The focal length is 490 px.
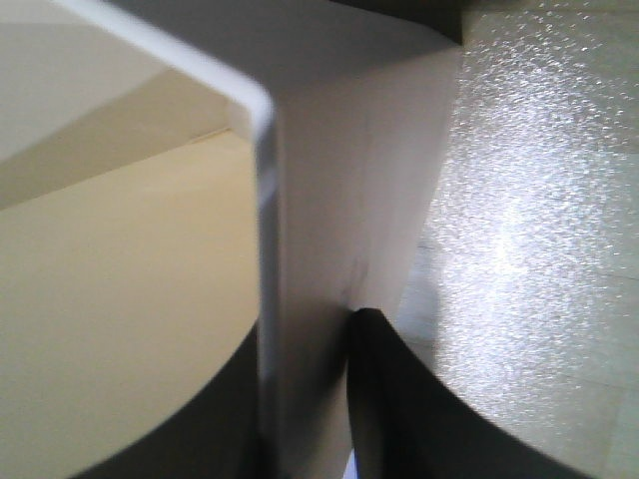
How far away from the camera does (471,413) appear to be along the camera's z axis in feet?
0.24

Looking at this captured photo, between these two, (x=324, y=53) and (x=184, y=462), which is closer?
(x=184, y=462)

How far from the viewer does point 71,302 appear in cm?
27.0

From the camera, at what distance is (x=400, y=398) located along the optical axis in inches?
3.07

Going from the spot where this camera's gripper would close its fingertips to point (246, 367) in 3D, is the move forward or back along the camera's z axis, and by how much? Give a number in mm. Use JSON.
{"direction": "back", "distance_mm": 33}

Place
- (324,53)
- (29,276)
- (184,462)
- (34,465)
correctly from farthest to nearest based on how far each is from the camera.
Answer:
(29,276) > (34,465) > (324,53) > (184,462)

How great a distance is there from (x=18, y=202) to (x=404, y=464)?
39.0cm

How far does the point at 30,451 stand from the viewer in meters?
0.17

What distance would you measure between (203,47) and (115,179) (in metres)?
0.38

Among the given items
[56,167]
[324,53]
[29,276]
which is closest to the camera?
[324,53]

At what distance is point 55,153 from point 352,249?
1.095 ft

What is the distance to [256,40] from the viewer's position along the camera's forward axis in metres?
0.07

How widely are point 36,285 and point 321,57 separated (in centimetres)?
26.8

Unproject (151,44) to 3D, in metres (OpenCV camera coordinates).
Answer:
(-0.021, -0.022, 0.060)

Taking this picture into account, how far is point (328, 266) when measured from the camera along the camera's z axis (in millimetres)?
89

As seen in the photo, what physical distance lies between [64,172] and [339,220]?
357 millimetres

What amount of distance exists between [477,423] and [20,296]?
0.27 metres

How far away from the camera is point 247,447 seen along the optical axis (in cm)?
6.6

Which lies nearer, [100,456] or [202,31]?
[202,31]

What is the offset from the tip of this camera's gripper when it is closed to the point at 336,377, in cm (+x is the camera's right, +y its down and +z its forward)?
(0.3, 0.5, -1.0)

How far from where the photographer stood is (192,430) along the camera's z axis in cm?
6.9

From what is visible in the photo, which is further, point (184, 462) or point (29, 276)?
point (29, 276)

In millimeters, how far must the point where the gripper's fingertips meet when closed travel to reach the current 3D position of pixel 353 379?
16

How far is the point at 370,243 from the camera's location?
4.76 inches

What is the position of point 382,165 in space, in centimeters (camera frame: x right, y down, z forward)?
(1.4, -1.3, 11.0)

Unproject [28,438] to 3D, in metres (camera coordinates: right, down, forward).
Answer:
(-0.106, 0.079, 0.180)

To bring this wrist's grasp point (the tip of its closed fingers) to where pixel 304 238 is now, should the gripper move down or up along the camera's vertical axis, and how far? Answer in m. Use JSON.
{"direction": "up", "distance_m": 0.028}
